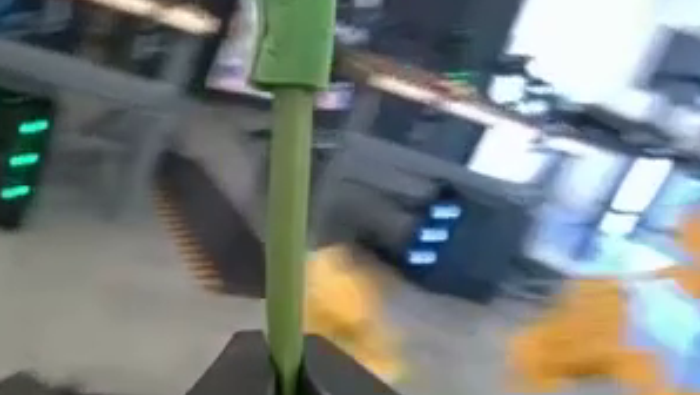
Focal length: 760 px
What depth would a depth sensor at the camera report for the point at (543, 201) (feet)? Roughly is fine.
12 feet.
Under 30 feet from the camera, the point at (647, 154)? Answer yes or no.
yes
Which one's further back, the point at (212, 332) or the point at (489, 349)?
The point at (489, 349) is further.
